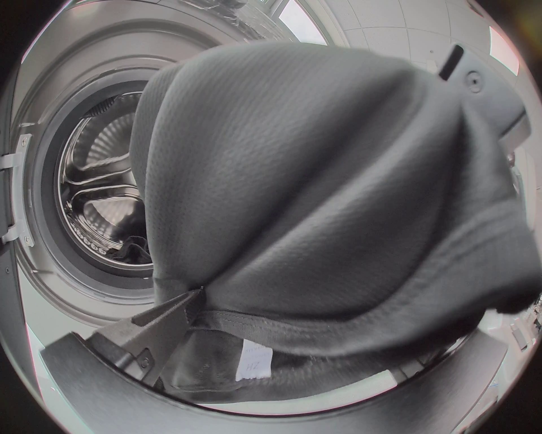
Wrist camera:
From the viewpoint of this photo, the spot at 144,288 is 17 cm away.
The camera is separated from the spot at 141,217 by 35 cm.
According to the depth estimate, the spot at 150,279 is 19 cm from the camera.
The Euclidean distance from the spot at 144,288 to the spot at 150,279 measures 3 cm.
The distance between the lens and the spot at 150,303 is 17 cm.
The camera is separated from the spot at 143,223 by 35 cm.
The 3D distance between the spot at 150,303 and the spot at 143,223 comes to 28 cm.
